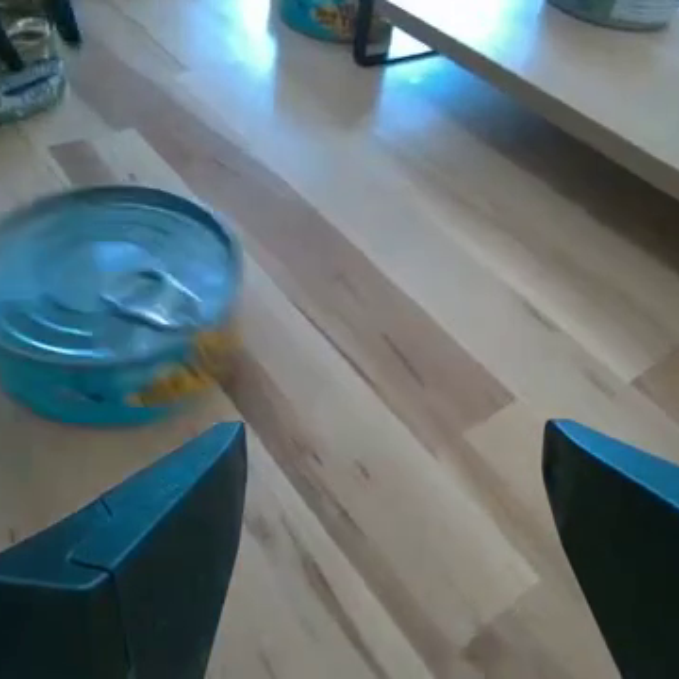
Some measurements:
The approach-axis offset between the TCP and the tin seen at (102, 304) is 3 in.
In the wrist camera view, aligning the jaws with the tin takes a move of 3 in left and 0 in up.
